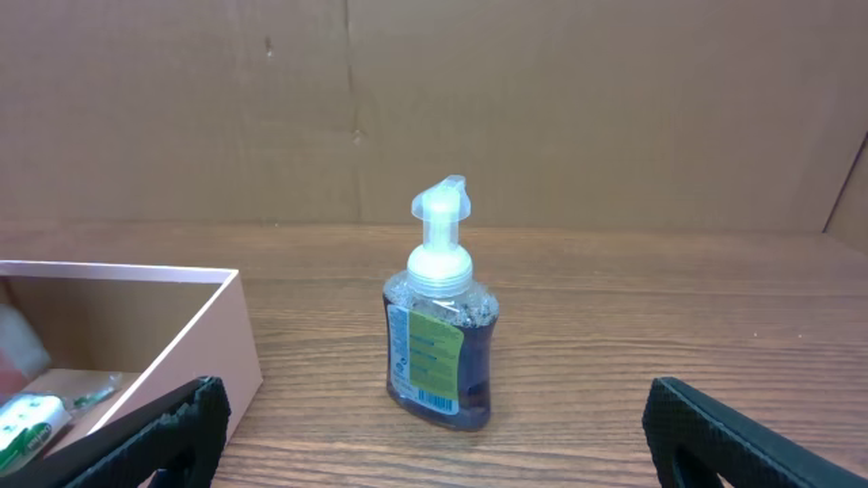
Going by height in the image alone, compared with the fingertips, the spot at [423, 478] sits lower.
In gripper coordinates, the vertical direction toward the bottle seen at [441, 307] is down.
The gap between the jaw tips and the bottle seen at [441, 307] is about 182mm.
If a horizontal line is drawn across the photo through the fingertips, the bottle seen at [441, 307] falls above it.
